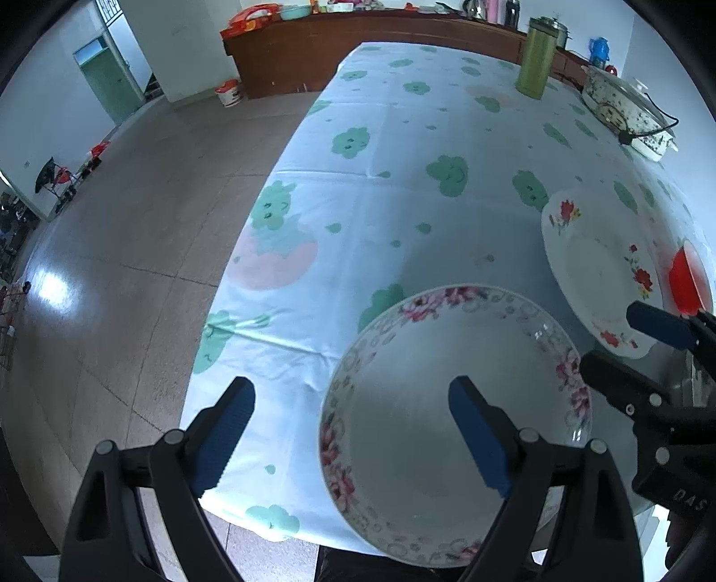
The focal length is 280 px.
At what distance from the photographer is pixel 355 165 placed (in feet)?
0.858

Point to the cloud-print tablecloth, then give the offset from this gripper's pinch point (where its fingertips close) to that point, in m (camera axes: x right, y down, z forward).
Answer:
[403,179], offset (0.053, -0.160, 0.117)

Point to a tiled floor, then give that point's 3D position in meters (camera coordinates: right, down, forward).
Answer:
(134,224), at (-1.612, -0.614, 1.513)

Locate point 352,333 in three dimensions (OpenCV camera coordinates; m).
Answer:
(0.001, 0.019, 0.196)

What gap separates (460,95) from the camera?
319mm

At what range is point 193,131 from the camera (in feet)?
6.295

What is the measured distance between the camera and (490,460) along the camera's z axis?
6.8 centimetres

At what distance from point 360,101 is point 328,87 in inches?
3.63

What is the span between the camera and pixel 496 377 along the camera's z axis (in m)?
0.165

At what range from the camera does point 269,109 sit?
1831 mm

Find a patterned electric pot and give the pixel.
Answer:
(627, 112)

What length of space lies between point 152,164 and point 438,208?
9.160ft

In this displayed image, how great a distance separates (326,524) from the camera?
0.145 m

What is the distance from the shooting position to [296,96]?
6.153 ft

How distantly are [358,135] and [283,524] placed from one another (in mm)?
390

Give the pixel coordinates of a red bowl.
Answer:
[685, 287]

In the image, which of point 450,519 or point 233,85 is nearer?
point 450,519

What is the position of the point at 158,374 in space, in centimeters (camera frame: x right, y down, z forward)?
(-94.3, 33.0, 107.5)

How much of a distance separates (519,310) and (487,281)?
0.168 feet

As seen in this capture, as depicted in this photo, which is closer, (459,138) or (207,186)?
(459,138)

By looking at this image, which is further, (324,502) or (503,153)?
(503,153)

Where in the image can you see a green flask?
(535,58)
